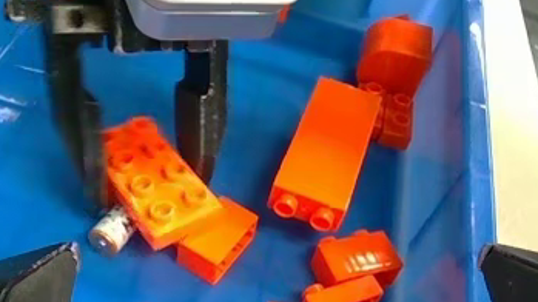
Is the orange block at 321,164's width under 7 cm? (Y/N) Y
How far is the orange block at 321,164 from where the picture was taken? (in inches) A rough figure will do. 9 in
